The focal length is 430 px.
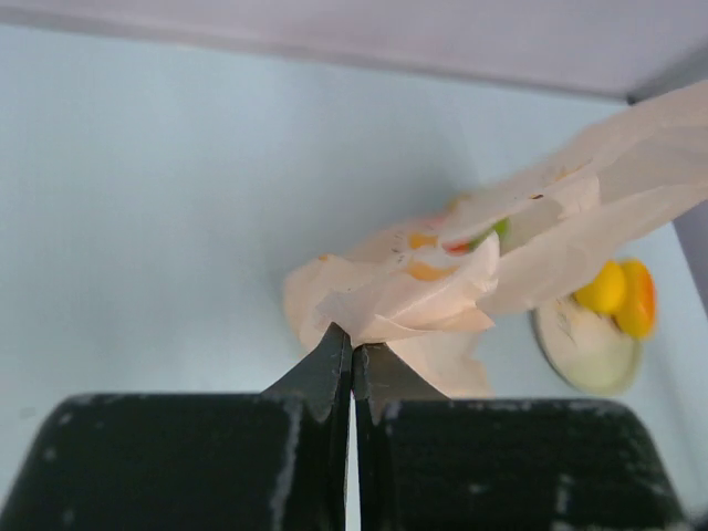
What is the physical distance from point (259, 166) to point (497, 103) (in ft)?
1.360

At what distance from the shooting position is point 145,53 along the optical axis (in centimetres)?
46.0

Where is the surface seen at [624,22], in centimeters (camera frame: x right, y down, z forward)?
(43.4, -40.0, 69.6)

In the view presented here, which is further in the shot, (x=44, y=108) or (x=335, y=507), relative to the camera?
(x=44, y=108)

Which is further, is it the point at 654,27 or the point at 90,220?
the point at 654,27

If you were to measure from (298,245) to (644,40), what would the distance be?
74.0 cm

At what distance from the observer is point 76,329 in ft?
1.214

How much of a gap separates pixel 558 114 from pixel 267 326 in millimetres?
624

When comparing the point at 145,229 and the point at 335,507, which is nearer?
the point at 335,507

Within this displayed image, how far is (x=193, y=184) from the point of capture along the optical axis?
0.445 metres

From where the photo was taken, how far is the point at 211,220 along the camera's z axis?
44.4 centimetres

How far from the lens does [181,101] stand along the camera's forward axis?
0.464m

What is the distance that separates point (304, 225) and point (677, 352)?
661 mm

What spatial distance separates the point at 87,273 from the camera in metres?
0.384

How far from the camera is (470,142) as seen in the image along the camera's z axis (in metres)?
0.633

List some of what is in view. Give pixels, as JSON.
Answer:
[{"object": "bag", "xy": [443, 288]}]

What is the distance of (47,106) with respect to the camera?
1.331 feet

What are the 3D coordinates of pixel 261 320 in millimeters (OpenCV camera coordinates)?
(-98, 52, 440)
